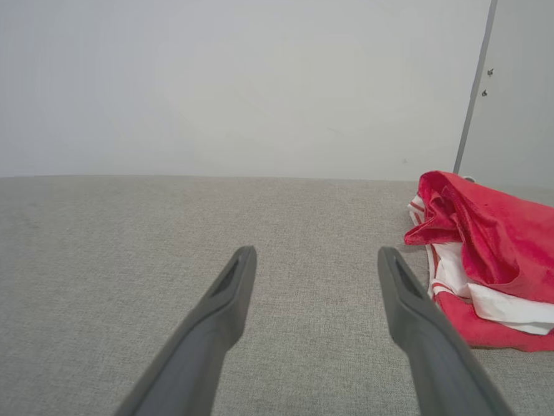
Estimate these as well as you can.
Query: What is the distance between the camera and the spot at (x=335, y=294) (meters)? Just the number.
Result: 0.248
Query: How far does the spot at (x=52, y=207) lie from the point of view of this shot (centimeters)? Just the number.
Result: 44.0
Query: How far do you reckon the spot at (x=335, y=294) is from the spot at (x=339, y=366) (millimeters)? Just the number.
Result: 59
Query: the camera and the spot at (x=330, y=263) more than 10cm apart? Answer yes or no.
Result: Yes
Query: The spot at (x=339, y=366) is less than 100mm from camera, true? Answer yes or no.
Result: No
